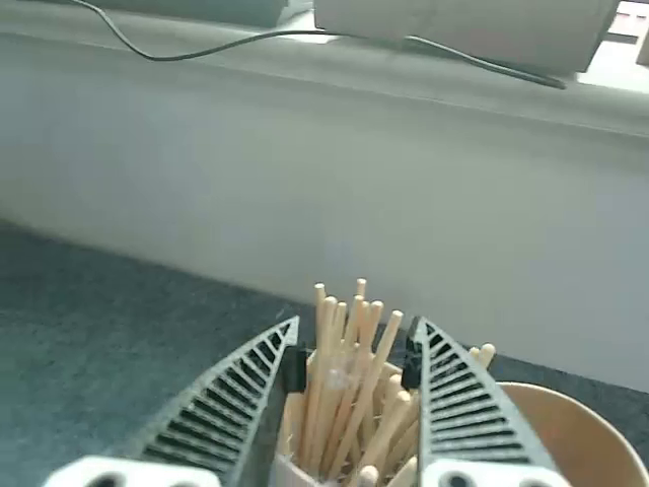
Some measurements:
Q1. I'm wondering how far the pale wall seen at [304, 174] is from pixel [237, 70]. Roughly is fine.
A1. Approximately 10 cm.

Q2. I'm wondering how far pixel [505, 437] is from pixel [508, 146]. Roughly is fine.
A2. Approximately 30 cm.

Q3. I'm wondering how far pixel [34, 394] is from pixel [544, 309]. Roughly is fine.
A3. Approximately 45 cm.

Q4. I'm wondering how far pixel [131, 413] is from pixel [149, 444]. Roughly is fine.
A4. Approximately 35 cm.

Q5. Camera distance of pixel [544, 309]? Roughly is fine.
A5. Approximately 42 cm.

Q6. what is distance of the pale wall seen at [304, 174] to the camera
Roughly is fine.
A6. Approximately 42 cm.

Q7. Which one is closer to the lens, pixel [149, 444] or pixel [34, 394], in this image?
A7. Pixel [149, 444].

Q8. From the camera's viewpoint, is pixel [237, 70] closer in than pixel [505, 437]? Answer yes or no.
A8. No.

